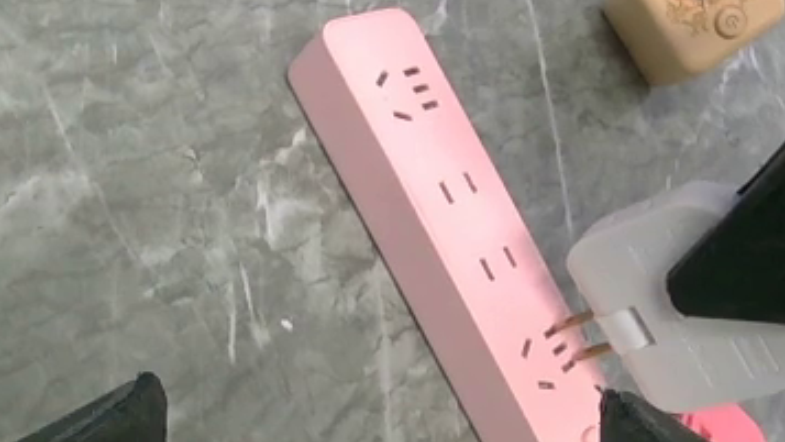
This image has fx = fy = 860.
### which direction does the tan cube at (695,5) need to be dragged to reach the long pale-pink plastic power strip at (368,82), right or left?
Left.

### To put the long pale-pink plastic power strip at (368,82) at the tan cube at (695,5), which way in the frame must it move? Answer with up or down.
Up.

